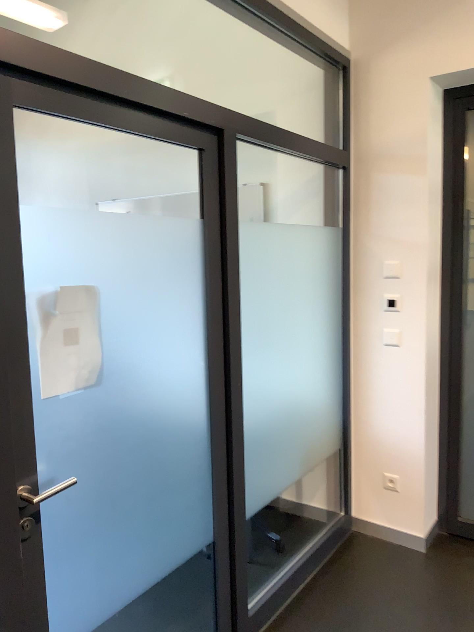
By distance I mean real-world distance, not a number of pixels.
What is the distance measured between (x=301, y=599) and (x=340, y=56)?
2701 mm

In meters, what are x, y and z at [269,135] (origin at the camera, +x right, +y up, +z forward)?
(0.13, 0.70, 2.13)

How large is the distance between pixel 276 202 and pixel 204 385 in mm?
1562

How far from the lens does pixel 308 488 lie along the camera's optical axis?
3152 mm

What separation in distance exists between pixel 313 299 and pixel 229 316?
0.99 meters

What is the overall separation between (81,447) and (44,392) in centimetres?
21

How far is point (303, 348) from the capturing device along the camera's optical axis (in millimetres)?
2580

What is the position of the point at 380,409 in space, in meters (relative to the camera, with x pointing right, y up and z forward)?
(0.79, -0.55, 2.89)

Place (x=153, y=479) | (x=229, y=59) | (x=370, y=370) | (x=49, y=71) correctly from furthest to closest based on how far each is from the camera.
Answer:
(x=229, y=59)
(x=370, y=370)
(x=153, y=479)
(x=49, y=71)

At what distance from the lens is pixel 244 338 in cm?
209

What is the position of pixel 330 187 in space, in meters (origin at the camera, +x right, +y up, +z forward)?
(0.52, 0.67, 2.90)

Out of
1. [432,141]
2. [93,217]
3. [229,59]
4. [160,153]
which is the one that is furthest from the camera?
[160,153]

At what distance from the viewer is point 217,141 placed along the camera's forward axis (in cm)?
191

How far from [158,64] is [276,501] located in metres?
2.93

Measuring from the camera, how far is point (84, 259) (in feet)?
4.84

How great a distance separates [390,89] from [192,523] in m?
2.27

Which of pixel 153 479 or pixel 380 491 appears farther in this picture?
pixel 380 491

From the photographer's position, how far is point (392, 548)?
2852mm

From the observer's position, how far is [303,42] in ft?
8.85

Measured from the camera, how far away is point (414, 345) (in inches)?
109

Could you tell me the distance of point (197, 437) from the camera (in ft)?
6.38

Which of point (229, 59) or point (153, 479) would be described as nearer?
point (153, 479)

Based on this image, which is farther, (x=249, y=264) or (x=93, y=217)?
(x=249, y=264)
